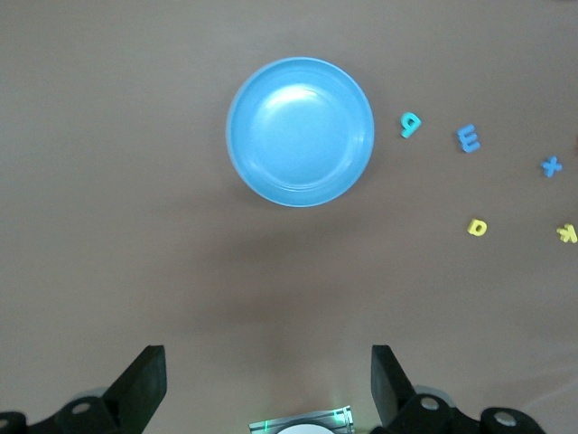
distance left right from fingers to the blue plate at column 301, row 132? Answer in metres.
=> Right 0.023 m.
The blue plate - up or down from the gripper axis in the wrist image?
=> Up.
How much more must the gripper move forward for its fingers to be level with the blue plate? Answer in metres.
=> 0.336 m.
